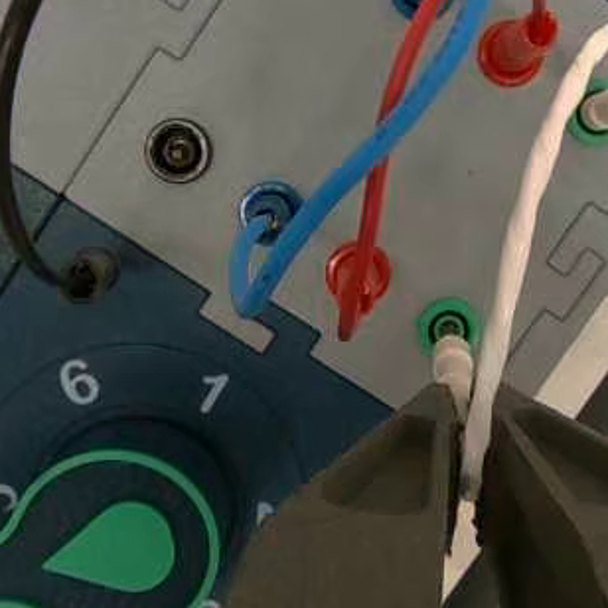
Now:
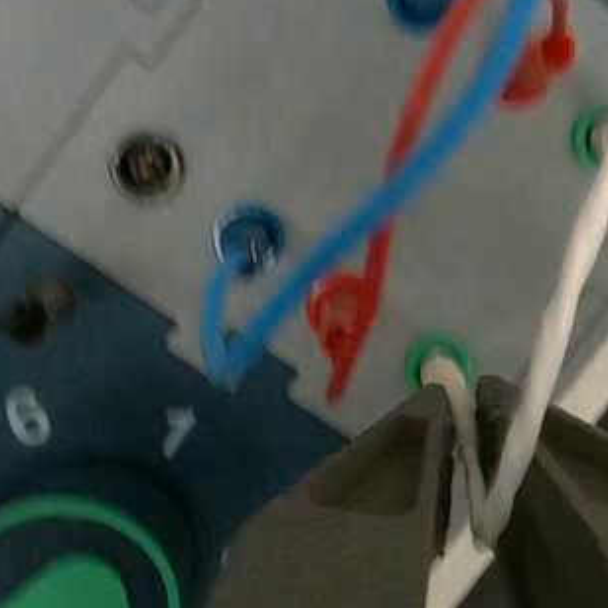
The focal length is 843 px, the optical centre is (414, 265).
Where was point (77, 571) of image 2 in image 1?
[128, 512]
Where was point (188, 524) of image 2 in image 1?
[224, 474]
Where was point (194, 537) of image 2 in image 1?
[230, 484]
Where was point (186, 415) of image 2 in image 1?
[221, 376]
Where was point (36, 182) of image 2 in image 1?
[81, 167]
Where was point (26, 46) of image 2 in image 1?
[68, 45]
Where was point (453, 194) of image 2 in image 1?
[456, 167]
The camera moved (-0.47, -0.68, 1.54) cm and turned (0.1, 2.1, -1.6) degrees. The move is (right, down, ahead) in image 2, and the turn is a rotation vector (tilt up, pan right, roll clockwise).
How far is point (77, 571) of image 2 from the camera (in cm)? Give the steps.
Match in image 1: (128, 512)
Lens distortion: small
With the camera's turn undone = (128, 512) rotated by (-0.1, -2.1, 1.6) degrees = (86, 508)
Parallax in y = 508 − 571 = -63 px
Pixels from centre = 508 − 265 = 243 px
Depth = (focal length × move down − pixels from centre × move ahead) / parallax = (843 × (-0.68) − 243 × 1.54) / (-63) = (-573.24 − 374.22) / (-63) = -947.46 / (-63) = 15.0 cm
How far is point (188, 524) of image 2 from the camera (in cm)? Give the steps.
Match in image 1: (224, 474)
Lens distortion: small
With the camera's turn undone = (224, 474) rotated by (-0.1, -2.1, 1.6) degrees = (185, 472)
Parallax in y = 472 − 524 = -52 px
Pixels from centre = 472 − 265 = 207 px
Depth = (focal length × move down − pixels from centre × move ahead) / parallax = (843 × (-0.68) − 207 × 1.54) / (-52) = (-573.24 − 318.78) / (-52) = -892.02 / (-52) = 17.2 cm
